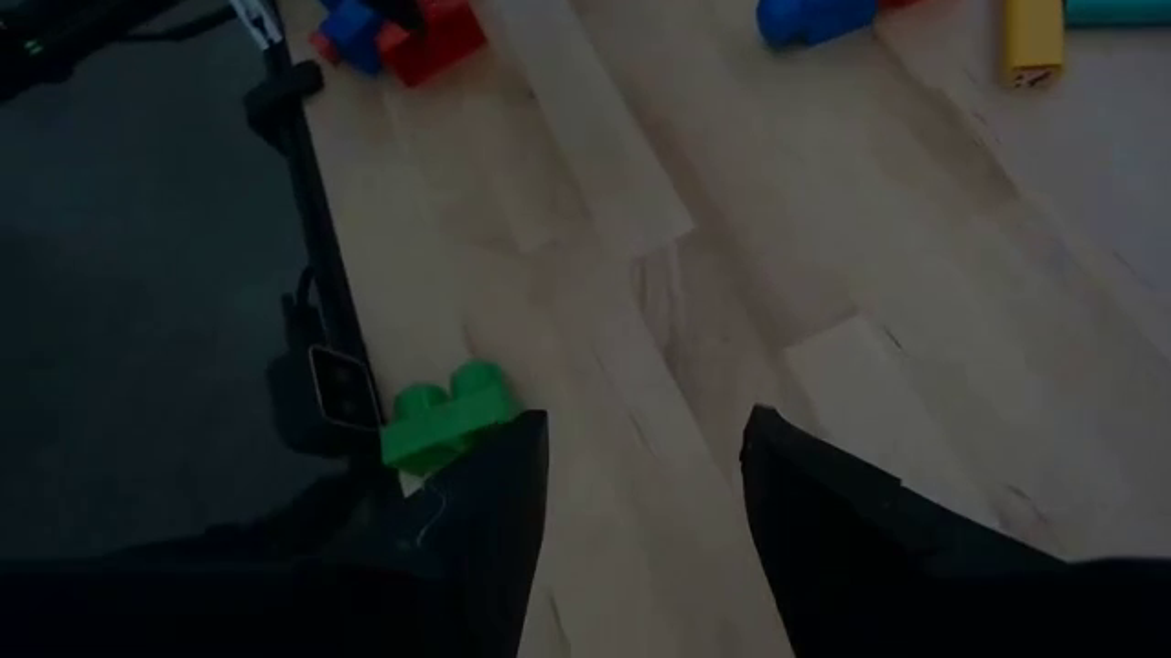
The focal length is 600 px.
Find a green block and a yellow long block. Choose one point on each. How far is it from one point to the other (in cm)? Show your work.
Green block: at (441, 419), depth: about 27.7 cm
Yellow long block: at (1038, 64), depth: about 28.1 cm
Difference in the image plane: about 33.0 cm
Depth difference = 28.1 - 27.7 = 0.4 cm
Straight-line distance = sqrt(difference in the image plane^2 + depth difference^2) = sqrt(33.0^2 + 0.4^2) = 33.0 cm
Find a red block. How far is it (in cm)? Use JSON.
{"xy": [421, 53], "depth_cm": 38.1}
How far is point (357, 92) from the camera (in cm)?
41.0
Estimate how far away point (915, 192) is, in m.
0.290
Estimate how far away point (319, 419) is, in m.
0.266
